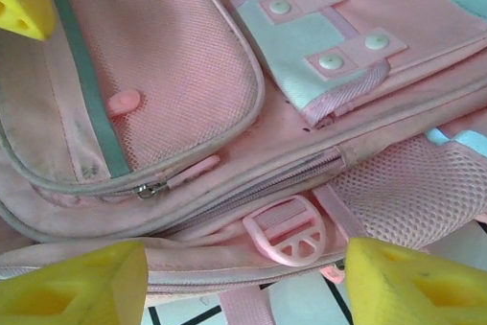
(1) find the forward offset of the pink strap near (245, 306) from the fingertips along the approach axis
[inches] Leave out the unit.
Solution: 3.1
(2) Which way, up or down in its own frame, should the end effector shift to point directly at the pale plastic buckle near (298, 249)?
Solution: down
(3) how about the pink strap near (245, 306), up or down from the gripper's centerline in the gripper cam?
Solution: down
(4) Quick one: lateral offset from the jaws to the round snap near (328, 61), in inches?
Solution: right 2.1
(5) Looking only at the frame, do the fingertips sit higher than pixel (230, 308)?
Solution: yep
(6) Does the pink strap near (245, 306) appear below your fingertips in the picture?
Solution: yep
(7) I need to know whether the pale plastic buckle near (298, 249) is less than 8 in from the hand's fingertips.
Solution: yep
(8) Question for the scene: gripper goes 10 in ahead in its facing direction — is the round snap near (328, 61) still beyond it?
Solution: nope
